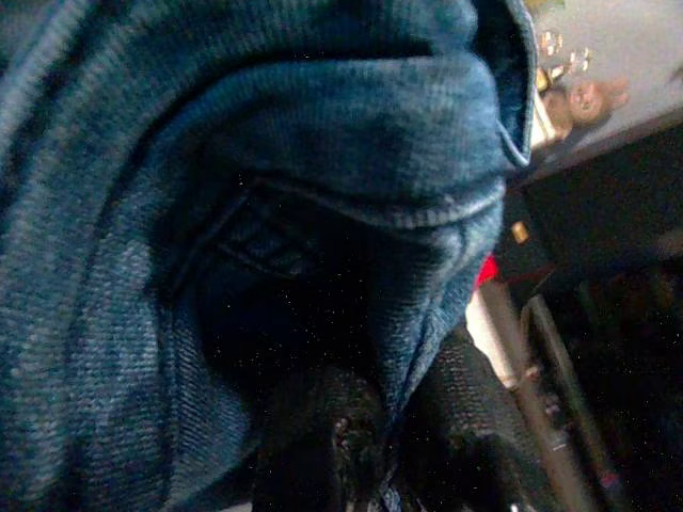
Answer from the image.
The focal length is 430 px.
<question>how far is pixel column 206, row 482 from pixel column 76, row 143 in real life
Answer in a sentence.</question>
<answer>Pixel column 76, row 143 and pixel column 206, row 482 are 6.7 centimeters apart.</answer>
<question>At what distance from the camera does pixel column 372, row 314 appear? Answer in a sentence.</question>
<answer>Seen from the camera, pixel column 372, row 314 lies at a depth of 6.3 centimeters.</answer>
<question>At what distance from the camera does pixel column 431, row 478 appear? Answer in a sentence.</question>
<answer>Looking through the camera, pixel column 431, row 478 is about 6.1 centimeters away.</answer>
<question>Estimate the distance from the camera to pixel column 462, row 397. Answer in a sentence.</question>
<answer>The camera depth at pixel column 462, row 397 is 6.0 centimeters.</answer>
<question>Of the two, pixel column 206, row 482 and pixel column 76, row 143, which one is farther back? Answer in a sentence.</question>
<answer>Between pixel column 76, row 143 and pixel column 206, row 482, the one that lies farther from the camera is pixel column 206, row 482.</answer>
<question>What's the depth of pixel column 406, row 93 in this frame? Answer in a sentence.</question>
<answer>The z-distance from the camera to pixel column 406, row 93 is 5.2 centimeters.</answer>
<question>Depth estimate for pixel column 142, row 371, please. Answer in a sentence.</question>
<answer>Judging by eye, pixel column 142, row 371 is 7.1 centimeters from the camera.</answer>
